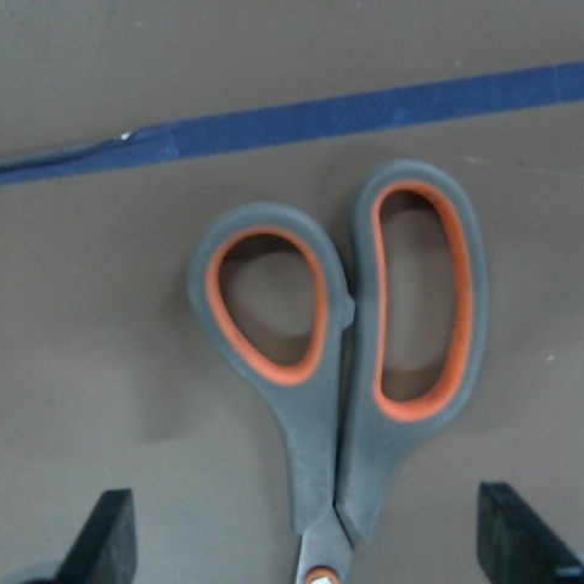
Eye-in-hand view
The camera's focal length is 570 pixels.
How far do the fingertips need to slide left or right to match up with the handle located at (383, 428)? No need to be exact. Right 2 centimetres.
